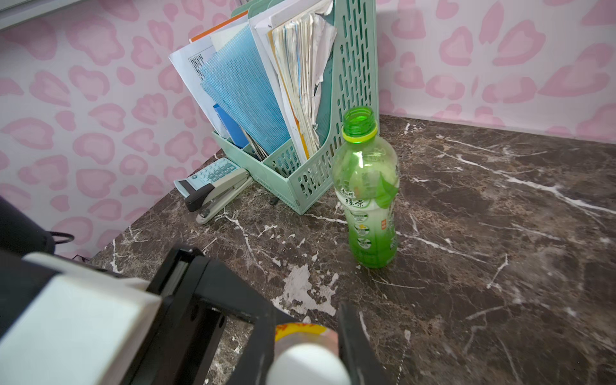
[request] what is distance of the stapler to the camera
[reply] About 48.1 centimeters.
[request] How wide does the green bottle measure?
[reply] About 6.2 centimeters.
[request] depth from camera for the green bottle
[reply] About 19.6 centimeters.
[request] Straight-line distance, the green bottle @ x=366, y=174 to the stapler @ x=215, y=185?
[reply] About 38.5 centimeters.
